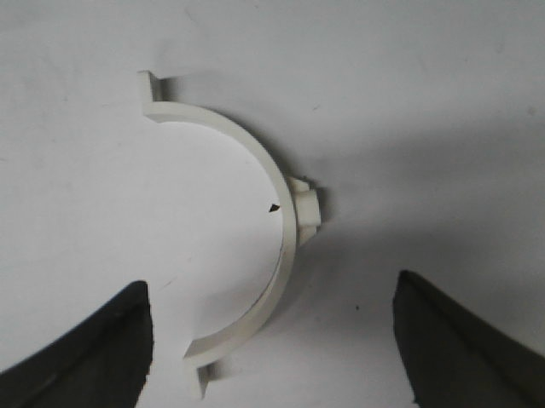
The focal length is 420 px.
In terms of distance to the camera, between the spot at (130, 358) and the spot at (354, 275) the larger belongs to the spot at (354, 275).
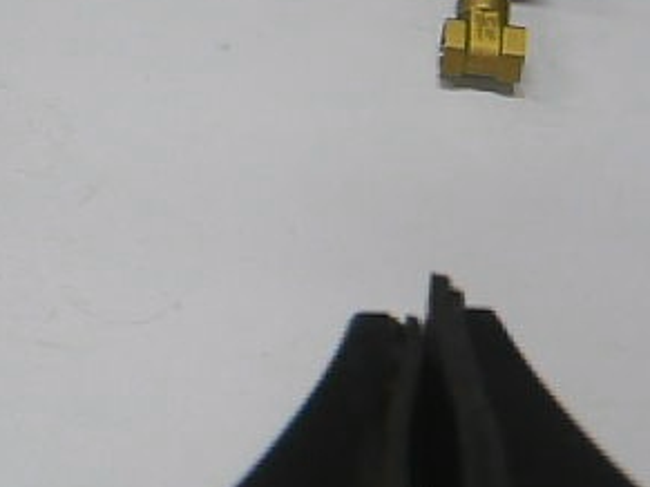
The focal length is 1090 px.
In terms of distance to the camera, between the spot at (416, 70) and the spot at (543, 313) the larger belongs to the spot at (416, 70).
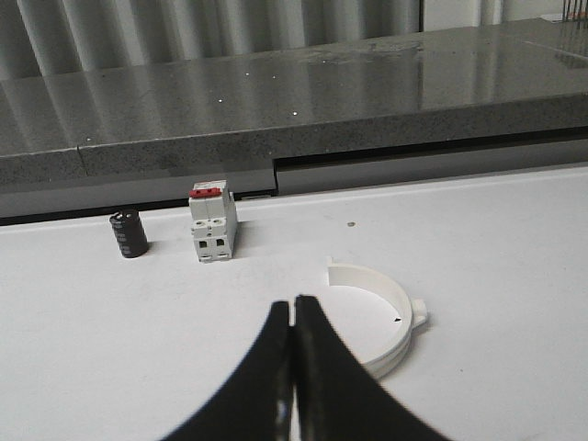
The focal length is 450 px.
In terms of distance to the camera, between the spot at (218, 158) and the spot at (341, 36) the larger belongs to the spot at (341, 36).
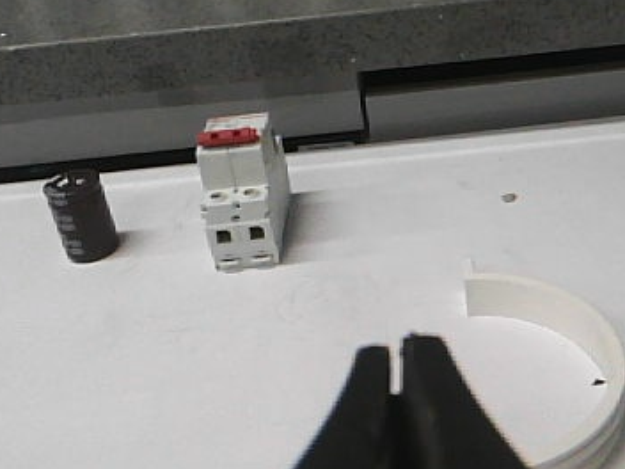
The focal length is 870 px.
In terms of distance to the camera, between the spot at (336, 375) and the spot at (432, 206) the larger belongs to the spot at (432, 206).
